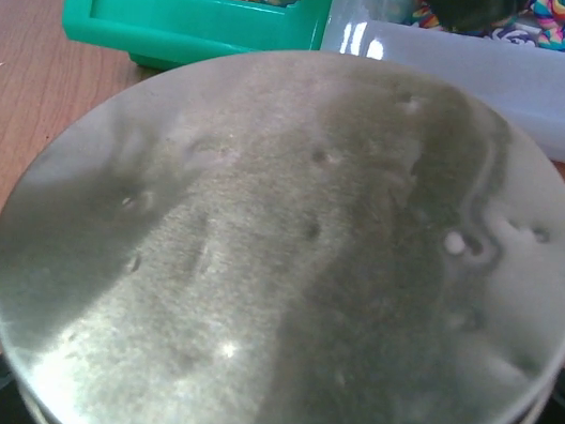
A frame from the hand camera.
Depth of the spot at <376, 185> from the viewer?
(A) 71 millimetres
(B) 137 millimetres
(C) 37 millimetres
=> A
What depth would a depth sensor at the camera report for the spot at <205, 293>?
(A) 61 millimetres
(B) 32 millimetres
(C) 17 millimetres
=> A
Tell me the distance from the camera to the spot at <136, 255>.
(A) 65 millimetres
(B) 31 millimetres
=> A
what is distance of the spot at <362, 132> to the camera
(A) 55 millimetres
(B) 78 millimetres
(C) 111 millimetres
(D) 157 millimetres
=> B
Does the spot at <363, 28> lie beyond 270 millimetres of the camera?
(A) Yes
(B) No
=> B
Give me the range from the camera to the spot at <108, 289>.
(A) 29 millimetres
(B) 61 millimetres
=> B
What's the camera depth reading for the spot at <497, 73>?
(A) 79 millimetres
(B) 213 millimetres
(C) 129 millimetres
=> C
what is distance between the spot at <376, 185> and the spot at <497, 73>
(A) 88 millimetres
(B) 162 millimetres
=> A
